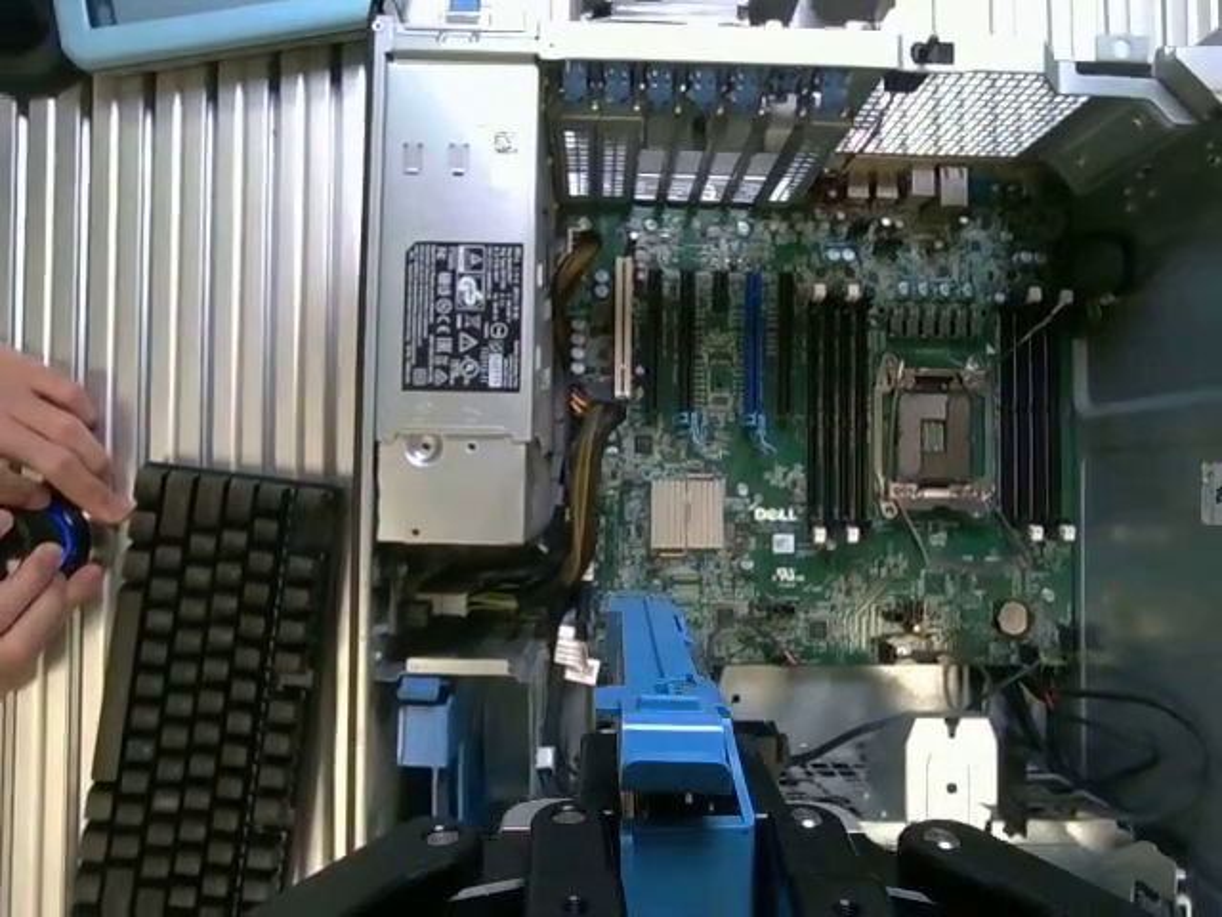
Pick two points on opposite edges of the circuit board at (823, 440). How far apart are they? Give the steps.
True size ≈ 29.1 cm
Endpoints: (811, 204), (836, 662)
Size in pixels = √((836 - 811)² + (662 - 204)²) = 459 px
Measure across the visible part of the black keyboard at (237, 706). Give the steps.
True size ≈ 12.5 cm
Endpoints: (105, 685), (309, 718)
Size in pixels = √((309 - 105)² + (718 - 685)²) = 207 px
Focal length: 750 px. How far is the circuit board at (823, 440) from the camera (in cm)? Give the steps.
Depth = focal length × true size / size in pixels = 750 × 29.1 / 459 = 47.5 cm
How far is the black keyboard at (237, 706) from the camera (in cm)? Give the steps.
Depth = focal length × true size / size in pixels = 750 × 12.5 / 207 = 45.3 cm
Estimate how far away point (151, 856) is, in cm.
44.7
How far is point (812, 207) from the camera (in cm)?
47.8
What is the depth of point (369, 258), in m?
0.320
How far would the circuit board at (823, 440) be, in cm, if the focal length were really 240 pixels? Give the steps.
Depth = focal length × true size / size in pixels = 240 × 29.1 / 459 = 15.2 cm
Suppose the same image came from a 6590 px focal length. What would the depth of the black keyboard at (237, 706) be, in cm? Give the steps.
Depth = focal length × true size / size in pixels = 6590 × 12.5 / 207 = 397.9 cm
